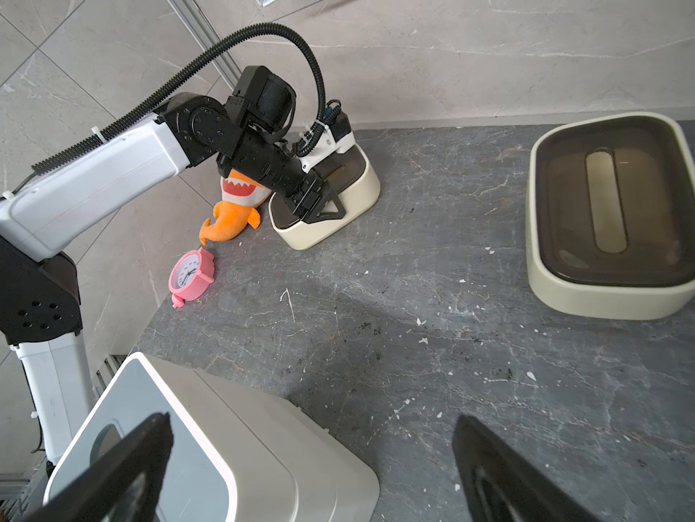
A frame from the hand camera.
Prompt: In this image, is pixel (528, 426) over 20 centimeters away from the camera?
(A) Yes
(B) No
Response: A

Prompt: In this image, is pixel (537, 299) over 80 centimeters away from the camera?
(A) Yes
(B) No
Response: B

Prompt: In this image, is pixel (204, 211) over 50 centimeters away from the camera?
(A) No
(B) Yes
Response: B

Prompt: In this image, is pixel (553, 125) over 20 centimeters away from the camera?
(A) Yes
(B) No
Response: A

Prompt: In this image, is pixel (581, 80) over 29 centimeters away from the camera?
(A) No
(B) Yes
Response: B

Prompt: In this image, is pixel (268, 282) over 87 centimeters away from the camera?
(A) Yes
(B) No
Response: B

Prompt: Camera distance of pixel (571, 207)?
(A) 61.3 centimeters
(B) 32.7 centimeters
(C) 215.1 centimeters
(D) 114.8 centimeters
Response: B

